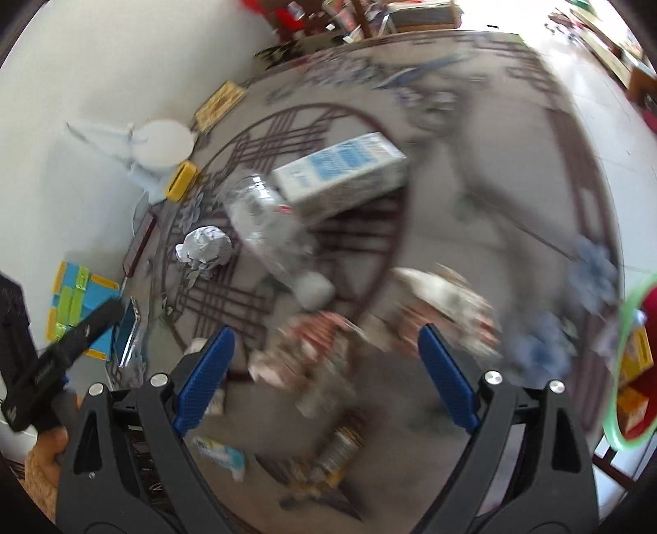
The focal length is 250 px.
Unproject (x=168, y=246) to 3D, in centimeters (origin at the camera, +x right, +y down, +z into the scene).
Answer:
(-30.8, -2.2, 42.2)

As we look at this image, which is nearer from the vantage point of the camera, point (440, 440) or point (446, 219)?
point (440, 440)

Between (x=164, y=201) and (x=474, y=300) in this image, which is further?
(x=164, y=201)

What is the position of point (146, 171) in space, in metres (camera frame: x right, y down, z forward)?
(-0.446, -0.214, 0.485)

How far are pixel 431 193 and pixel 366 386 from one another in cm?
18.7

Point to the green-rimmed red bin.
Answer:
(628,362)

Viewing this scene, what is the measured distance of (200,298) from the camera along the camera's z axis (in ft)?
1.063

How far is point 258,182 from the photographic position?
0.856 ft

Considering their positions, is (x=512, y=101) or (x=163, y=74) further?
(x=163, y=74)

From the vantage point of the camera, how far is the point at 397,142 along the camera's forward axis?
26.3cm

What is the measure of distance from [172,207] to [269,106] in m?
0.297

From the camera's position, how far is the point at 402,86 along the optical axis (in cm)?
29.4

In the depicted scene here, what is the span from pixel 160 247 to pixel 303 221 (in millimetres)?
380

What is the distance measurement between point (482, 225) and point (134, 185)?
0.770 m

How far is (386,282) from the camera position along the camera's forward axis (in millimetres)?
218

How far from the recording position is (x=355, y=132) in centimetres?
29.9

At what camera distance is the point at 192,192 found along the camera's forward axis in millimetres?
445

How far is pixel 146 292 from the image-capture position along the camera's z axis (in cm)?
41.4
